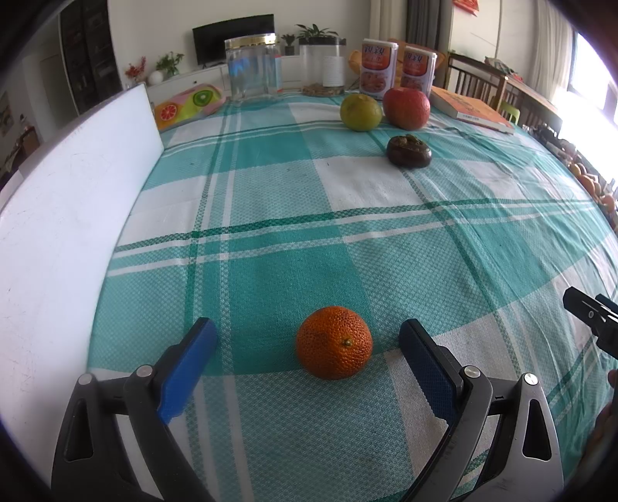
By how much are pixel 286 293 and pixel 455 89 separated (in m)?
2.476

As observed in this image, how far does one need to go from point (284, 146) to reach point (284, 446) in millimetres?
247

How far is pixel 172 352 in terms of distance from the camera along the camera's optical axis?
3.03 inches

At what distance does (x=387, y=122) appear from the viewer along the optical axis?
279 mm

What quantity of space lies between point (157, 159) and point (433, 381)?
1.062ft

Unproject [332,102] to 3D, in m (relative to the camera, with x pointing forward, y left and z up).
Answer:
(0.328, -0.043, 0.249)

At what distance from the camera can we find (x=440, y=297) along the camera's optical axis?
0.403 feet

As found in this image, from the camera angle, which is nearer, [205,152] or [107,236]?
[107,236]

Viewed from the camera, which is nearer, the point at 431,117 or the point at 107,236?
the point at 107,236

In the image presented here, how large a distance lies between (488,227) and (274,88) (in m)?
0.362

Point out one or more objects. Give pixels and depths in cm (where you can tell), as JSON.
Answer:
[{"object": "dark mangosteen", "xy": [408, 151], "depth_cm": 18.9}, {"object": "green citrus", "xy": [360, 112], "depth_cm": 22.8}, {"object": "orange tangerine", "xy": [334, 342], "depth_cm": 8.6}, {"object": "orange book", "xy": [473, 110], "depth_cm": 32.7}, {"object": "white board", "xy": [66, 216]}, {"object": "red apple", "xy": [406, 107], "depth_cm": 23.6}]

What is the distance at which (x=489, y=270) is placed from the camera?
0.131 metres

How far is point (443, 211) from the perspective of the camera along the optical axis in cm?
16.6

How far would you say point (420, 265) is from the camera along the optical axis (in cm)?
13.6

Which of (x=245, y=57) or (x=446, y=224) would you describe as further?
(x=245, y=57)

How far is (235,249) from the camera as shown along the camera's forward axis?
0.482ft

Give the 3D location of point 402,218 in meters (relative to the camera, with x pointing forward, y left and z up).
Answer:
(0.162, -0.070, 0.027)

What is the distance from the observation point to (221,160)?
0.217 m
